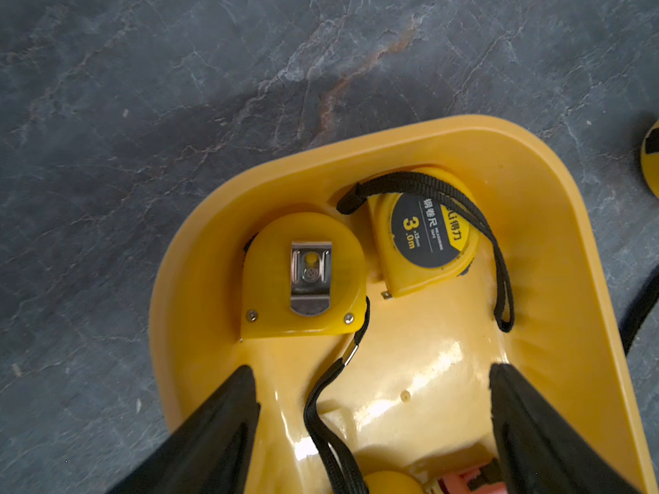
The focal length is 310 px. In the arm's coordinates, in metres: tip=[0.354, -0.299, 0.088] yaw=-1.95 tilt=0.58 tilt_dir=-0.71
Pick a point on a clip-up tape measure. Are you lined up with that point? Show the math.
Clip-up tape measure: pixel (305, 275)
Where the gripper would land: (347, 335)
Error right in the picture ≈ -0.020 m
Error up in the picture ≈ 0.028 m
Picture right, in the arm's axes = (cos(yaw), sin(yaw)) = (cos(-1.95), sin(-1.95)) = (-0.370, -0.929)
Picture up, in the arm's axes = (-sin(yaw), cos(yaw)) = (0.929, -0.370)
Move = error right × picture right + error up × picture up = -0.020 × (-0.370, -0.929) + 0.028 × (0.929, -0.370) = (0.033, 0.008) m
Target = tip + move = (0.354, -0.299) + (0.033, 0.008) = (0.387, -0.291) m
Distance to move = √(0.033² + 0.008²) = 0.034 m
Lined up (within 0.02 m)? 0.034 ≥ 0.02, so no
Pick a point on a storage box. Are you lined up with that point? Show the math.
Storage box: pixel (563, 212)
Where the gripper would land: (347, 335)
Error right in the picture ≈ 0.087 m
Error up in the picture ≈ 0.052 m
Picture right, in the arm's axes = (cos(yaw), sin(yaw)) = (cos(-1.95), sin(-1.95)) = (-0.370, -0.929)
Picture up, in the arm's axes = (-sin(yaw), cos(yaw)) = (0.929, -0.370)
Move = error right × picture right + error up × picture up = 0.087 × (-0.370, -0.929) + 0.052 × (0.929, -0.370) = (0.016, -0.100) m
Target = tip + move = (0.354, -0.299) + (0.016, -0.100) = (0.370, -0.399) m
Distance to move = √(0.016² + (-0.100)²) = 0.101 m
Lined up (within 0.02 m)? 0.101 ≥ 0.02, so no
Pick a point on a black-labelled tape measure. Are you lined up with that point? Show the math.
Black-labelled tape measure: pixel (425, 230)
Where the gripper would land: (347, 335)
Error right in the picture ≈ 0.038 m
Error up in the picture ≈ 0.046 m
Picture right, in the arm's axes = (cos(yaw), sin(yaw)) = (cos(-1.95), sin(-1.95)) = (-0.370, -0.929)
Picture up, in the arm's axes = (-sin(yaw), cos(yaw)) = (0.929, -0.370)
Move = error right × picture right + error up × picture up = 0.038 × (-0.370, -0.929) + 0.046 × (0.929, -0.370) = (0.029, -0.052) m
Target = tip + move = (0.354, -0.299) + (0.029, -0.052) = (0.383, -0.351) m
Distance to move = √(0.029² + (-0.052)²) = 0.060 m
Lined up (within 0.02 m)? 0.060 ≥ 0.02, so no
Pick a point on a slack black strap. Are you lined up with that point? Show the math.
Slack black strap: pixel (312, 413)
Where the gripper would land: (347, 335)
Error right in the picture ≈ -0.016 m
Error up in the picture ≈ -0.042 m
Picture right, in the arm's axes = (cos(yaw), sin(yaw)) = (cos(-1.95), sin(-1.95)) = (-0.370, -0.929)
Picture up, in the arm's axes = (-sin(yaw), cos(yaw)) = (0.929, -0.370)
Move = error right × picture right + error up × picture up = -0.016 × (-0.370, -0.929) + (-0.042) × (0.929, -0.370) = (-0.033, 0.030) m
Target = tip + move = (0.354, -0.299) + (-0.033, 0.030) = (0.321, -0.269) m
Distance to move = √((-0.033)² + 0.030²) = 0.045 m
Lined up (within 0.02 m)? 0.045 ≥ 0.02, so no
